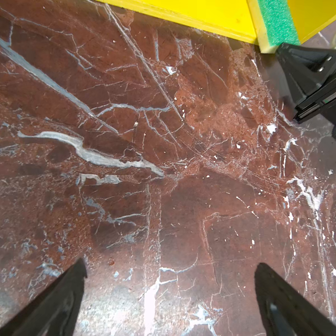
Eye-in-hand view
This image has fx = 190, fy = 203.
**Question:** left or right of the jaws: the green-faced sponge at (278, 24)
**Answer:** right

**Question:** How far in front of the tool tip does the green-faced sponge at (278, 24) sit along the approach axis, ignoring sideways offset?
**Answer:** 274 mm

